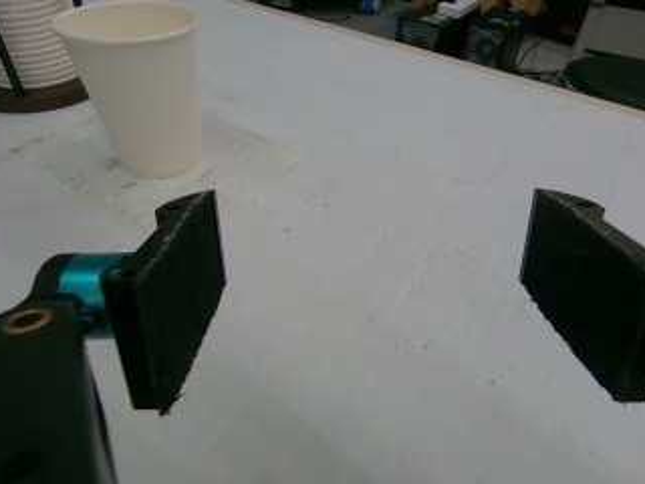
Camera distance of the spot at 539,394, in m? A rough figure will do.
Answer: 0.18m.
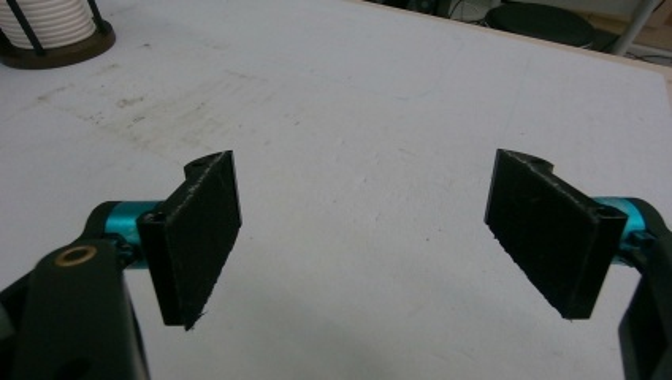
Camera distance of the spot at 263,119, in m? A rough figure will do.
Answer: 0.28m.
